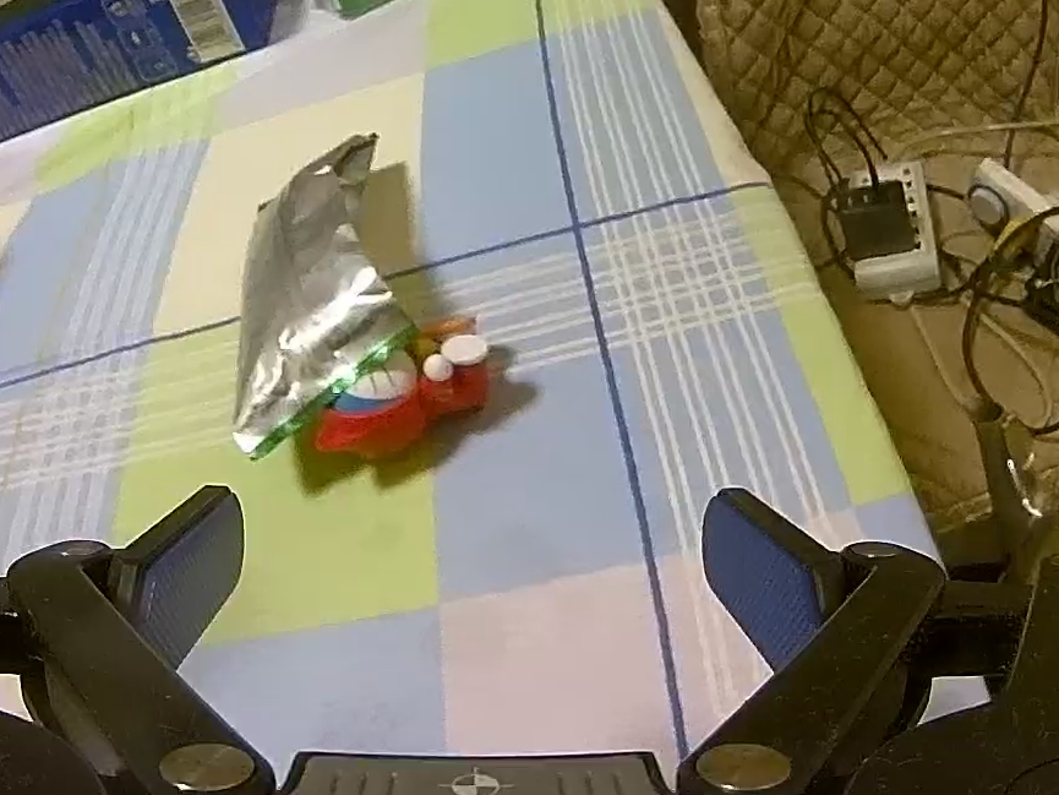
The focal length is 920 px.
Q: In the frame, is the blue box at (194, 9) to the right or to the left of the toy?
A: left
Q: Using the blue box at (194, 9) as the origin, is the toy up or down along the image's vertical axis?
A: down
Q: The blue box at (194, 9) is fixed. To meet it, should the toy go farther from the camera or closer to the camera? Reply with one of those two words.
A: farther
